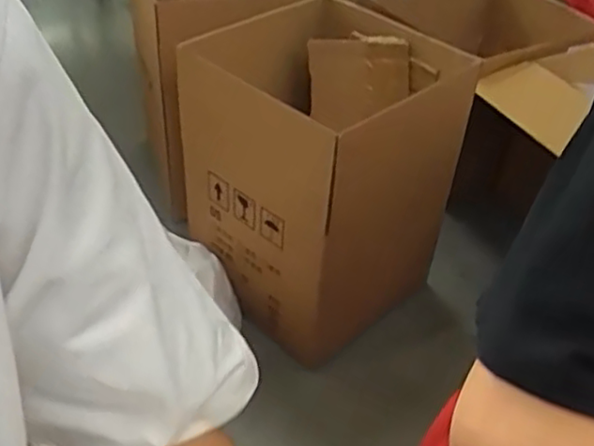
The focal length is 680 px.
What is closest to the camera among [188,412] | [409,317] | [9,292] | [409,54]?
[9,292]

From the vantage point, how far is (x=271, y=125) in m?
1.045

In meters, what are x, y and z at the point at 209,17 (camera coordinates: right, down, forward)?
(-0.160, -0.376, 1.257)

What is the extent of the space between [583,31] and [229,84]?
1021mm

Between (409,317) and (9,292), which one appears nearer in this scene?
(9,292)

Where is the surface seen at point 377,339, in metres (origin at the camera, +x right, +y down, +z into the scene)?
(0.162, 0.233, 1.347)

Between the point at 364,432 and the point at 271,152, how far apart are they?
549 millimetres

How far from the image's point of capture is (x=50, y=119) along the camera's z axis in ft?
0.763

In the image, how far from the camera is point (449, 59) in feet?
3.832

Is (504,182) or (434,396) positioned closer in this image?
(434,396)

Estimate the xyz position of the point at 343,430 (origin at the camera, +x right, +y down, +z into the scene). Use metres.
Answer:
(0.087, 0.386, 1.250)

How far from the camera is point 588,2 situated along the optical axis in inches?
65.31

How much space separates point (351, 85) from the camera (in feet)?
4.299

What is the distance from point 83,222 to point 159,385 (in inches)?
3.01

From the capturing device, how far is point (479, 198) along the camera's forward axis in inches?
58.30

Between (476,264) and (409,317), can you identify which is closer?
(409,317)

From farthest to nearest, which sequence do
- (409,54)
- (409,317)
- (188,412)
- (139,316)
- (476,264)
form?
(476,264)
(409,317)
(409,54)
(188,412)
(139,316)

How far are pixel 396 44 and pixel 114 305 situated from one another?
1.070 meters

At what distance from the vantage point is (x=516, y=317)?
0.997 feet

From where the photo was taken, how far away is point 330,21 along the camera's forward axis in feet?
4.250

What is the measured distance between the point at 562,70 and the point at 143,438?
62.69 inches

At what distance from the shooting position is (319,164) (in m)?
1.006

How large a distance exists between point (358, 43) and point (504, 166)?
0.398m
